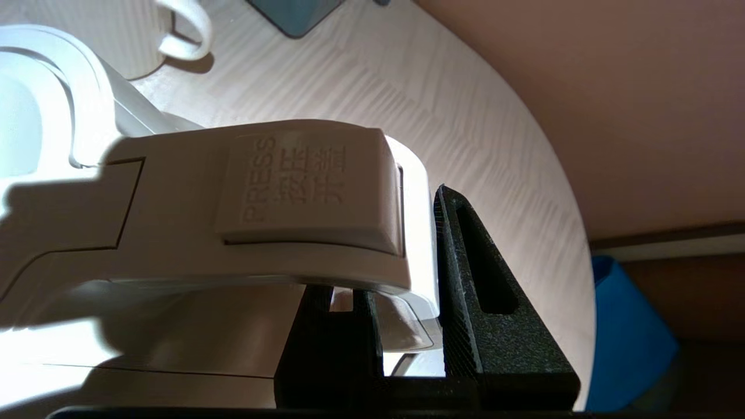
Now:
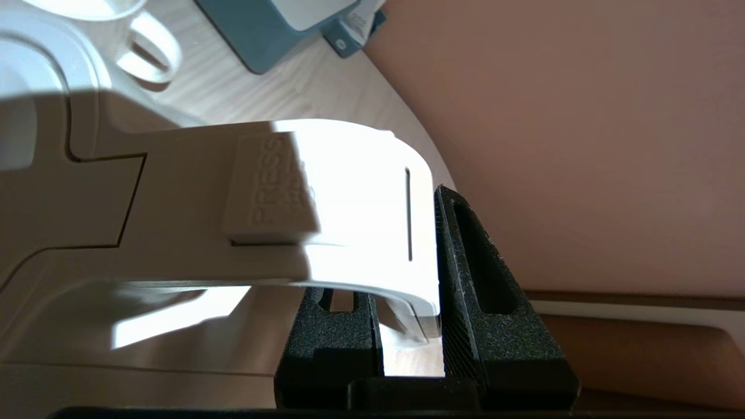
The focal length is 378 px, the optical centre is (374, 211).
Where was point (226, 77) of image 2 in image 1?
[266, 47]
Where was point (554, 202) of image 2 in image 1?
[670, 117]
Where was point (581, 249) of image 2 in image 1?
[719, 170]
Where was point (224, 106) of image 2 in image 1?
[269, 76]
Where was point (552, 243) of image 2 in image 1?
[675, 171]
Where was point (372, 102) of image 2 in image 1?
[423, 46]
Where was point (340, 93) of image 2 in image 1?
[387, 42]
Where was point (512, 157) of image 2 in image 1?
[603, 72]
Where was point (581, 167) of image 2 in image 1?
[701, 61]
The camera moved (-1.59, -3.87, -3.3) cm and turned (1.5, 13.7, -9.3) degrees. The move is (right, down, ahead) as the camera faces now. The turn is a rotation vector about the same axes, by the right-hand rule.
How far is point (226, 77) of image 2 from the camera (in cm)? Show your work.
Same point in image 1: (266, 47)
Lens distortion: small
With the camera's turn undone = (266, 47) rotated by (-1.5, -13.7, 9.3) degrees = (193, 20)
Parallax in y = 20 - 77 = -57 px
Pixels from centre = 20 - 211 = -191 px
Depth = (focal length * move down - pixels from centre * move ahead) / parallax = (378 * (-3.87) - (-191) * (-3.3)) / (-57) = (-1462.86 - 630.3) / (-57) = -2093.16 / (-57) = 36.7 cm
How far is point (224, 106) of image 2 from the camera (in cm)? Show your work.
Same point in image 1: (269, 76)
Lens distortion: small
With the camera's turn undone = (269, 76) rotated by (-1.5, -13.7, 9.3) degrees = (190, 51)
Parallax in y = 51 - 106 = -55 px
Pixels from centre = 51 - 211 = -160 px
Depth = (focal length * move down - pixels from centre * move ahead) / parallax = (378 * (-3.87) - (-160) * (-3.3)) / (-55) = (-1462.86 - 528) / (-55) = -1990.86 / (-55) = 36.2 cm
